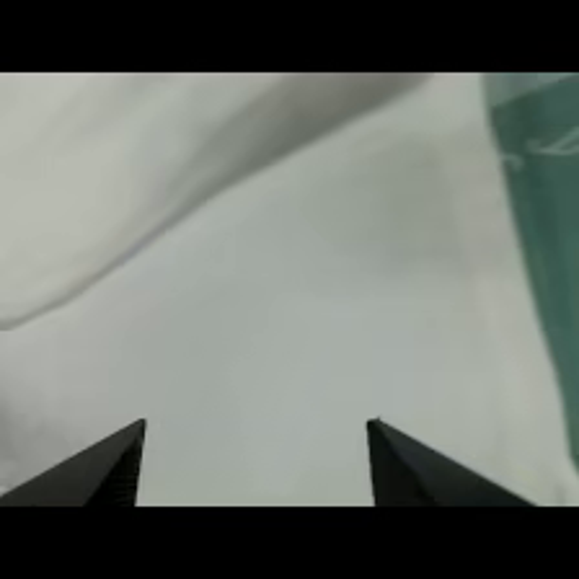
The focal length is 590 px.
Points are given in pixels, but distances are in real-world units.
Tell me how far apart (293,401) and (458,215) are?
13.3cm

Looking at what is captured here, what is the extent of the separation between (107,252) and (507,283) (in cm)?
25.5

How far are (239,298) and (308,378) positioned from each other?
0.188ft

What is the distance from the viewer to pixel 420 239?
0.238 meters

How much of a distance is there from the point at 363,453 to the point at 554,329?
112 mm

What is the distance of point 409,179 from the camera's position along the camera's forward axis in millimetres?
235

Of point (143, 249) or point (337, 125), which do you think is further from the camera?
point (143, 249)

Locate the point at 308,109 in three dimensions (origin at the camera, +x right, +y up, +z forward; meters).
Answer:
(0.025, 0.092, 0.258)

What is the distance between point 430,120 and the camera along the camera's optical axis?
0.732 feet

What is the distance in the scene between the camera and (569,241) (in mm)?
204

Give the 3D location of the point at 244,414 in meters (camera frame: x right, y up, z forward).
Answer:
(-0.004, -0.054, 0.343)

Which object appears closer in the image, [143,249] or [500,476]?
[500,476]

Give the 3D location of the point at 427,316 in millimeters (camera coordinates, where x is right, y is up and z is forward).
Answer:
(73, 2, 246)

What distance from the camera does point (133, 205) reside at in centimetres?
35.5

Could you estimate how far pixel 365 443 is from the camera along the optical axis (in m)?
0.289

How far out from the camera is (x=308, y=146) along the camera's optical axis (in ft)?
0.862

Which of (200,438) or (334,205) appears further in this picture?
(200,438)

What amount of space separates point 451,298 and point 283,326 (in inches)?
3.62

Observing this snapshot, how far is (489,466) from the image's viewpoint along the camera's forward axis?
247 mm

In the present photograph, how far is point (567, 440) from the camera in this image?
0.735ft

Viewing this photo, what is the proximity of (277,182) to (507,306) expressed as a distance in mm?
118
